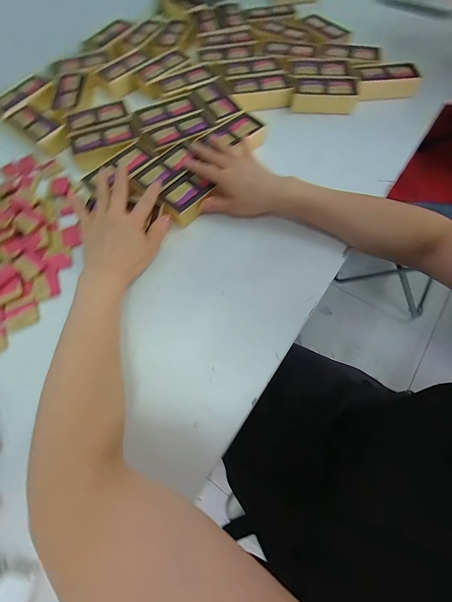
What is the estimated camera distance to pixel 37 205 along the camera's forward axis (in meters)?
0.409

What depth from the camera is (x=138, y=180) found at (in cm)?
38.8

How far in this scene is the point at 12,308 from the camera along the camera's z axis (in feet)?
1.117

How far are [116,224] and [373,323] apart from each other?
1095 millimetres

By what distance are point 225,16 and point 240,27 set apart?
2.00 inches

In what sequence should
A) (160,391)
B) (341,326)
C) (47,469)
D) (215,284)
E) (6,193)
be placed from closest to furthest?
(47,469), (160,391), (215,284), (6,193), (341,326)

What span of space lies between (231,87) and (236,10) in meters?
0.246

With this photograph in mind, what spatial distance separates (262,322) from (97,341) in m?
0.193

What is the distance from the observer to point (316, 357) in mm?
488

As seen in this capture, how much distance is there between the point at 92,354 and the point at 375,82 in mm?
648

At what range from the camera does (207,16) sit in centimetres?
56.5

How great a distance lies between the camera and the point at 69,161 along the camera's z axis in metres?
0.429

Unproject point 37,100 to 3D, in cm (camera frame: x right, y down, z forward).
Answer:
(-35.2, -37.5, 47.9)

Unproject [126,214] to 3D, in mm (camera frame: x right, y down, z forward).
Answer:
(-130, -113, 335)

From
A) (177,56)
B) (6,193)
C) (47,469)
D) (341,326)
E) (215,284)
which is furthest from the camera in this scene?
(341,326)

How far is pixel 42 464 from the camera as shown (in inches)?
7.68

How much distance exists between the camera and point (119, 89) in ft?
1.626

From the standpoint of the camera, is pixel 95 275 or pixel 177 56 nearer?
pixel 95 275

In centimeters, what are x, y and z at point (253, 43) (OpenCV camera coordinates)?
(5.6, -53.0, 52.6)

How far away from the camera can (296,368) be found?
1.519 feet

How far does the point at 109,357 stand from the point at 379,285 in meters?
1.122

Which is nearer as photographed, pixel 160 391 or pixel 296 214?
pixel 160 391

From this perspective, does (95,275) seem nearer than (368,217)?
Yes
